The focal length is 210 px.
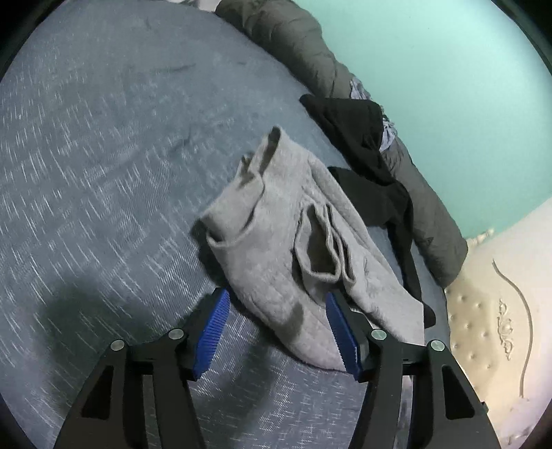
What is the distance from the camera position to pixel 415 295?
50.7 cm

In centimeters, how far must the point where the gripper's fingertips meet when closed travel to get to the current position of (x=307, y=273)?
2.4

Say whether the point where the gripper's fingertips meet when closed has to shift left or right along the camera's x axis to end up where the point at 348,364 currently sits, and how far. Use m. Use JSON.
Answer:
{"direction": "right", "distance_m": 0.030}

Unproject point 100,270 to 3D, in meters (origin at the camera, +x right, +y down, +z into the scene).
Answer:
(-0.094, 0.019, 0.084)

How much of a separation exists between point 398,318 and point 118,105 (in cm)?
46.9

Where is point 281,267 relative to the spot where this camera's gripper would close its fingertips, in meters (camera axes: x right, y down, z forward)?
(0.003, -0.014, 0.005)

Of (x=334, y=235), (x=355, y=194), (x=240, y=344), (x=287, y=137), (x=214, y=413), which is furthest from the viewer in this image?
(x=355, y=194)

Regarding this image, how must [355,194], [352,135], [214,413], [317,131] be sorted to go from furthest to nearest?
[352,135]
[317,131]
[355,194]
[214,413]

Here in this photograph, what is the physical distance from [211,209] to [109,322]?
0.09 meters

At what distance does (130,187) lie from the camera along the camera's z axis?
0.370ft

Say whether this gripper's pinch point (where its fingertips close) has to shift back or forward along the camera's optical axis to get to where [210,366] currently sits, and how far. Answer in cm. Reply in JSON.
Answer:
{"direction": "back", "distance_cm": 2.1}

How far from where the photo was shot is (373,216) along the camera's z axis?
16.52 inches

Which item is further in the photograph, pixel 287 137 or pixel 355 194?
pixel 355 194

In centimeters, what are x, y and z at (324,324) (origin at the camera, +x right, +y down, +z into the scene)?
(3.7, 6.8, 15.1)

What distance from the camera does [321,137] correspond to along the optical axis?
0.47 m

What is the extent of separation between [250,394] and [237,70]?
1.605 ft

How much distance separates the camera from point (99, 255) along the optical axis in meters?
0.09

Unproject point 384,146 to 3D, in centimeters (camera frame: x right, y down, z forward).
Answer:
(38.5, -32.0, 64.3)

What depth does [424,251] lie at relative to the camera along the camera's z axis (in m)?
0.90

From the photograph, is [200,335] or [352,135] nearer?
[200,335]

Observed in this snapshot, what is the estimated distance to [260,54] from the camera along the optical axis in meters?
0.49

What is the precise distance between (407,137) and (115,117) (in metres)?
1.15

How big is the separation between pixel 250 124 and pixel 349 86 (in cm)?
59.3

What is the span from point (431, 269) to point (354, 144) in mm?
889

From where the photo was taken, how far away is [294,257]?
0.15 m

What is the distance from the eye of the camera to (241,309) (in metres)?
0.14

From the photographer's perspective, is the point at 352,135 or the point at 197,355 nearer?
the point at 197,355
